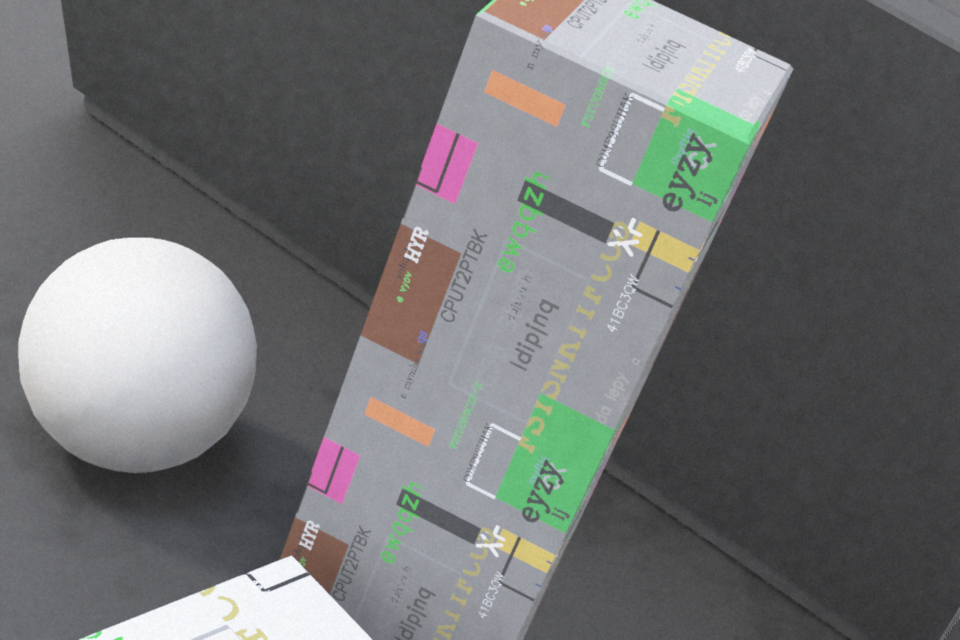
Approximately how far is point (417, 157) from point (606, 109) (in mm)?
196

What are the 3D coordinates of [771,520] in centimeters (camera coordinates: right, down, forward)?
(7.6, 5.3, 47.8)

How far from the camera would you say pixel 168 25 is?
20.30 inches

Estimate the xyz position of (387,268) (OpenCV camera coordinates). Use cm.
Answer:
(-1.6, -0.9, 31.2)

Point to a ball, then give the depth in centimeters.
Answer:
(137, 355), 41.4 centimeters

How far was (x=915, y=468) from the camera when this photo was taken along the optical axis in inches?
16.77

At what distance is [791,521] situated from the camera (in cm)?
47.2

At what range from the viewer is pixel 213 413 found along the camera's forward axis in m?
0.427

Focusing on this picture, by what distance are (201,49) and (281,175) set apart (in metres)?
0.043

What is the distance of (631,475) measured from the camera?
50.8 centimetres

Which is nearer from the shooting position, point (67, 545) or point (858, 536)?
point (67, 545)

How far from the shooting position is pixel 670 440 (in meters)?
0.484

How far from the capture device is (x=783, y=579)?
0.492m

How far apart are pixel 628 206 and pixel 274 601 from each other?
0.320 feet

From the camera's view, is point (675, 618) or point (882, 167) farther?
point (675, 618)

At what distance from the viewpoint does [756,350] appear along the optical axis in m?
0.437

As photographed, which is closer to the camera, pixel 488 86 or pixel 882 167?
pixel 488 86
